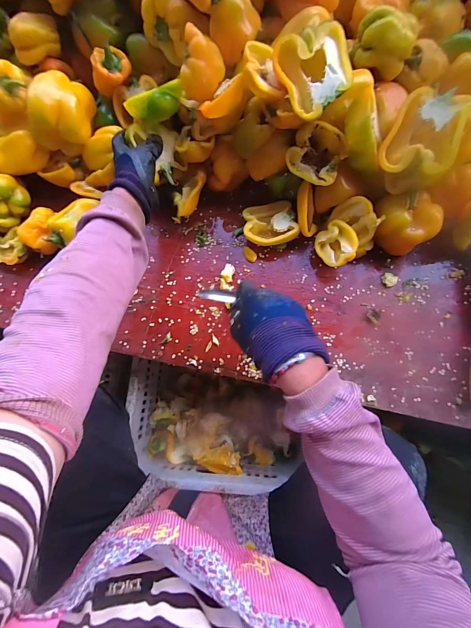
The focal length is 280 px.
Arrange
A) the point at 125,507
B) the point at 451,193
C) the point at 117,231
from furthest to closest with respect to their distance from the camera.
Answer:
the point at 451,193 > the point at 125,507 > the point at 117,231

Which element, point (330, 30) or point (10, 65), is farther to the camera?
point (10, 65)

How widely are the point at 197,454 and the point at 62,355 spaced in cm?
40.3

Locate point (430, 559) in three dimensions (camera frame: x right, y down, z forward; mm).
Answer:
(171, 215, 242)

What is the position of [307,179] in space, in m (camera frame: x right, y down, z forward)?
(0.113, -0.210, 0.430)

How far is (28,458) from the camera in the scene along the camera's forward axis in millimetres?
180

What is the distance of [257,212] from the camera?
49.9 centimetres

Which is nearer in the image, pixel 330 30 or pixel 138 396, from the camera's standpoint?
pixel 330 30

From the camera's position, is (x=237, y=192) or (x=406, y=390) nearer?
(x=406, y=390)

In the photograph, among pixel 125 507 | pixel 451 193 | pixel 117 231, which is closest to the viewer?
pixel 117 231

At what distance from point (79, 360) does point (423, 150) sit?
19.77 inches

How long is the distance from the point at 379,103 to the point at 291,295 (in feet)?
1.042

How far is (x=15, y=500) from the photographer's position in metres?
0.164

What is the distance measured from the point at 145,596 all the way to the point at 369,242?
50.0cm

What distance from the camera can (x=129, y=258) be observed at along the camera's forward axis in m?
0.365

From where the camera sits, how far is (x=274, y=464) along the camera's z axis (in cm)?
59.7

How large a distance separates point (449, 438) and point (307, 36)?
3.217 feet

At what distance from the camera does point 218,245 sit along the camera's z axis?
510mm

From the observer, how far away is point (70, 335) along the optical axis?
0.840 feet

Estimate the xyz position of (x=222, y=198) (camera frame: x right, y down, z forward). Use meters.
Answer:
(-0.026, -0.227, 0.539)

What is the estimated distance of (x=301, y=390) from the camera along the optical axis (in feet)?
0.869

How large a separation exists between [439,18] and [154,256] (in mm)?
612

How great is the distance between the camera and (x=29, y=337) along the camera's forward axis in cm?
24.4
